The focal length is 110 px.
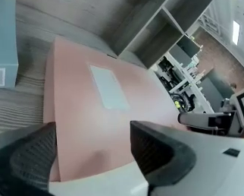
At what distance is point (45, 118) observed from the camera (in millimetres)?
145

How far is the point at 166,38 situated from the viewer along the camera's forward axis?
1.894 feet

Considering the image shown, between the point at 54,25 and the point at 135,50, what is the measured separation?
0.502 metres

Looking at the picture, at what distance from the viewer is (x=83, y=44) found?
1.141 ft

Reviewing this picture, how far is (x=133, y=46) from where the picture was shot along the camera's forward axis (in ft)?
2.097

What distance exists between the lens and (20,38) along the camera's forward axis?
17.0 cm

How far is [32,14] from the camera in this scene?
0.229 metres

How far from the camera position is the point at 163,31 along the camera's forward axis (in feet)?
1.912

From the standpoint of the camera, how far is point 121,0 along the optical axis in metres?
0.368

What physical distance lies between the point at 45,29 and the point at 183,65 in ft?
8.299

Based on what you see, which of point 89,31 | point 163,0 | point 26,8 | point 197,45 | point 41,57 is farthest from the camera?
point 197,45

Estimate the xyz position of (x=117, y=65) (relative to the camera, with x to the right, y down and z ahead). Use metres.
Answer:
(-0.008, -0.062, 0.212)

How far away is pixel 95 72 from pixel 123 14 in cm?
44.4

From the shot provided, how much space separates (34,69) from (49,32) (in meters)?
0.169

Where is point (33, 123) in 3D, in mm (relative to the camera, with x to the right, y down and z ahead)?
(-124, 45, 139)

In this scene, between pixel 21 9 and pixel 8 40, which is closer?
pixel 8 40

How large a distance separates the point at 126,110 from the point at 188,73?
2.455 m

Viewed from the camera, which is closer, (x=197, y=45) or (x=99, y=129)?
(x=99, y=129)

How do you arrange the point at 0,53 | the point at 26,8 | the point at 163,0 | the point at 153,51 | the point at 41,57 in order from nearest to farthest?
1. the point at 0,53
2. the point at 41,57
3. the point at 26,8
4. the point at 163,0
5. the point at 153,51

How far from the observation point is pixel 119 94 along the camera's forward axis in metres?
0.158

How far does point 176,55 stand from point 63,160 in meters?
2.715

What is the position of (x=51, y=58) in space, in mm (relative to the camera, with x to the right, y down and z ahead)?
(-121, -64, 164)

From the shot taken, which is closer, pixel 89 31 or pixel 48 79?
pixel 48 79
